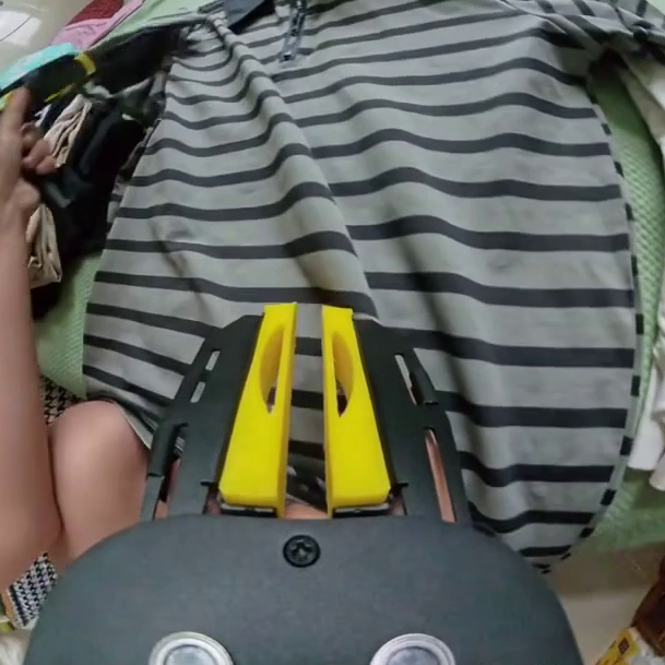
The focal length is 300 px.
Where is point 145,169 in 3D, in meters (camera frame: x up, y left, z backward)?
(0.174, 0.199, -0.259)

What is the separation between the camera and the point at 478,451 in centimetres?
16.9

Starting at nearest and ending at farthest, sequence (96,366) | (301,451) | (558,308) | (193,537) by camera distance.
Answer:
(193,537)
(558,308)
(301,451)
(96,366)

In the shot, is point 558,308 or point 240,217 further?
point 240,217

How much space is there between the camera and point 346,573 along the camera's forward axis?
43 mm

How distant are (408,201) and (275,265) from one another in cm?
10.6

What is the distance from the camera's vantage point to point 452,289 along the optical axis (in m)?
0.182

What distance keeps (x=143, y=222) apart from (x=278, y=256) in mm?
173

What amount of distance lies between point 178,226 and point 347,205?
164 mm

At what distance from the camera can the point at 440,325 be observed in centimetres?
18.2

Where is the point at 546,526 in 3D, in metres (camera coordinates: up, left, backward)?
(-0.134, -0.148, -0.155)

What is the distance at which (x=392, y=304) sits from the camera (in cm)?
19.3

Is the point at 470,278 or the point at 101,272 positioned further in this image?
the point at 101,272

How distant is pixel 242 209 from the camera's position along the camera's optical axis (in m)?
0.234

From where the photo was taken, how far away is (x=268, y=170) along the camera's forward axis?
0.755 ft

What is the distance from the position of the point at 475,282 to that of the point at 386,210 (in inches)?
3.10

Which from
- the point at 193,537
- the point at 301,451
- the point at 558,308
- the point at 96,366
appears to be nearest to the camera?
the point at 193,537

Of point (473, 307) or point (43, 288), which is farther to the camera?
point (43, 288)

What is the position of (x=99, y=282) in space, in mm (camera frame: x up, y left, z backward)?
(52, 251, -267)

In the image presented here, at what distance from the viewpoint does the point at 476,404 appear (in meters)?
0.170

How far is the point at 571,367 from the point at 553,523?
10.9cm

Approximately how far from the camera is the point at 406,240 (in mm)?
195

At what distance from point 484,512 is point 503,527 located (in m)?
0.019
